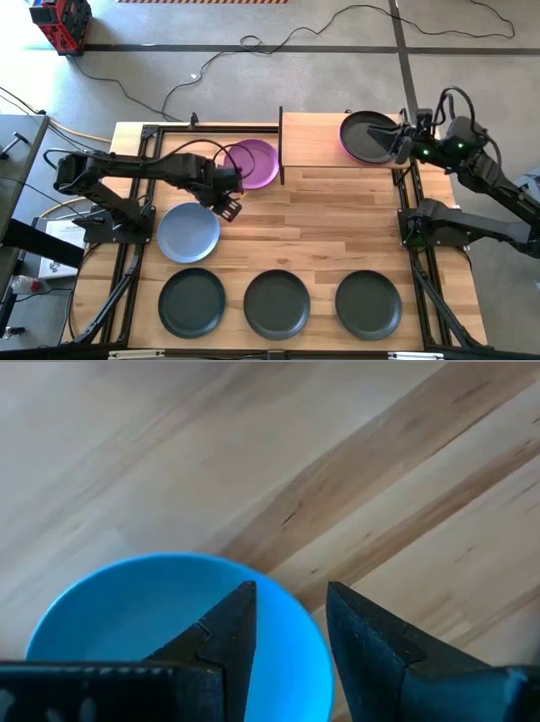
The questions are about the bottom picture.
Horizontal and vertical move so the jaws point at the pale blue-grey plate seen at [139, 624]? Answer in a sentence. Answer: The planar move that aligns the end effector with the pale blue-grey plate seen at [139, 624] is 0.096 metres to the left and 0.077 metres down.
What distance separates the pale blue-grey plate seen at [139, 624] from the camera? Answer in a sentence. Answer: From the viewpoint of this photo, the pale blue-grey plate seen at [139, 624] is 0.227 metres away.
